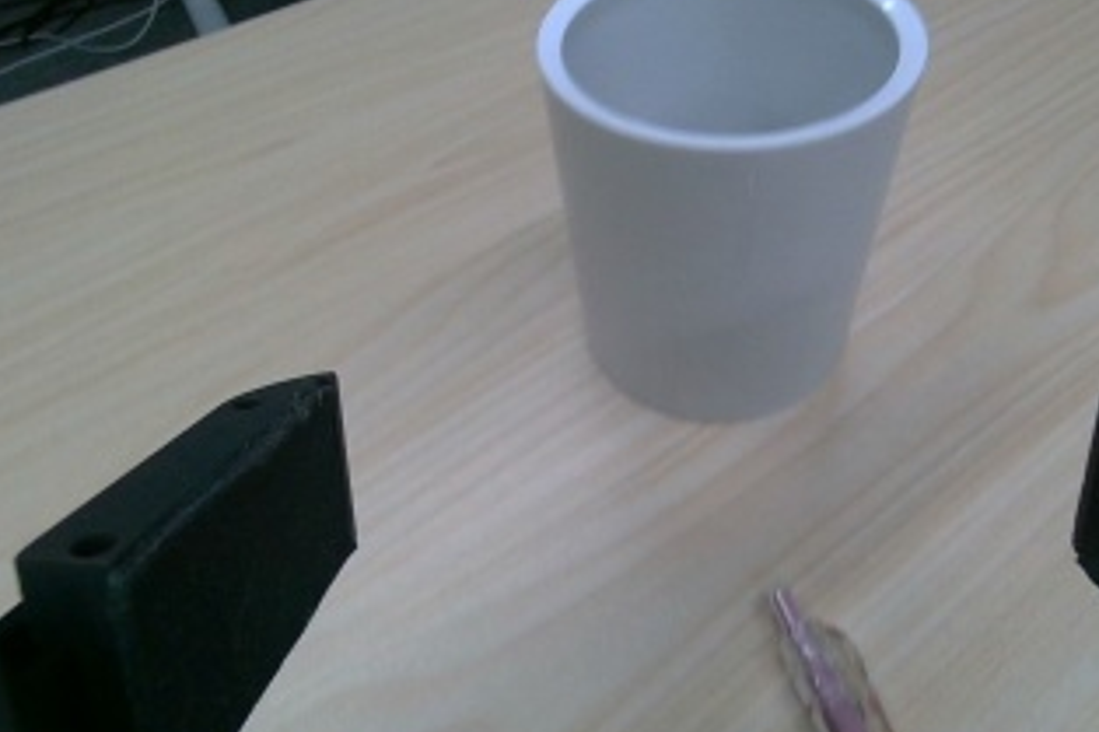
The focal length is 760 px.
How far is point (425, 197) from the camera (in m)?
0.28
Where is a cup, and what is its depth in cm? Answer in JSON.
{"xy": [726, 190], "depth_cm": 15.1}
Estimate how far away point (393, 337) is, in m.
0.24
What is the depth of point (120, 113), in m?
0.33
